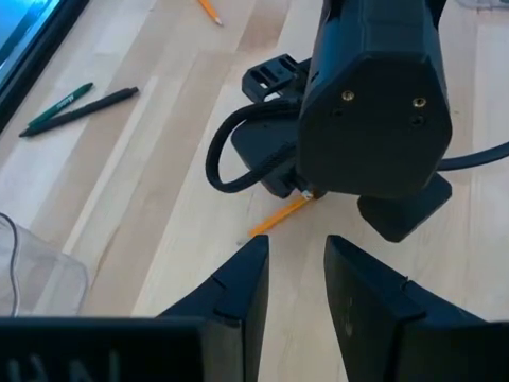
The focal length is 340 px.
What planar nudge makes the fingers point straight at the green pencil? Use a full sentence.
Answer:
Aligning the claw with the green pencil in the end effector's frame takes 23.7 cm left and 3.4 cm up.
Advance the TCP 60 cm along its approach direction: would it remain short of the green pencil? Reply YES or NO.
Answer:
NO.
